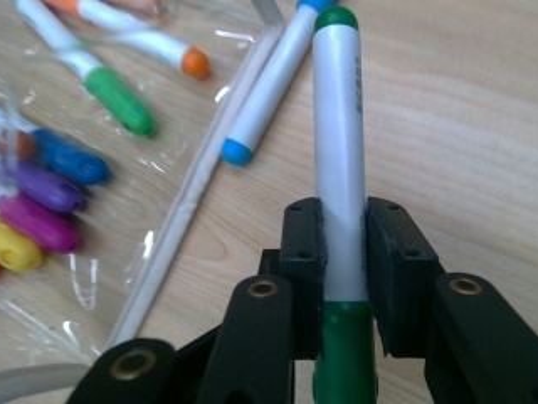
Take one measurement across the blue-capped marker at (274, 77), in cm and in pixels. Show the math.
Actual size ≈ 1.4 cm
Edge pixels: (263, 71), (288, 84)
Apparent size = √((288 - 263)² + (84 - 71)²) = 28 px
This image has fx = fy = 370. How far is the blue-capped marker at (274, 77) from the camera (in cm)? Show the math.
Distance from the camera = focal length · actual size / apparent size = 370 · 1.4 / 28 = 18.5 cm
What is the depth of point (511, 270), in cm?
16.0
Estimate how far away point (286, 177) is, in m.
0.184
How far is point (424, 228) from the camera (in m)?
0.170
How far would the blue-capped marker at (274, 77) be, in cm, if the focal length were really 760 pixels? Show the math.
Distance from the camera = focal length · actual size / apparent size = 760 · 1.4 / 28 = 38.0 cm
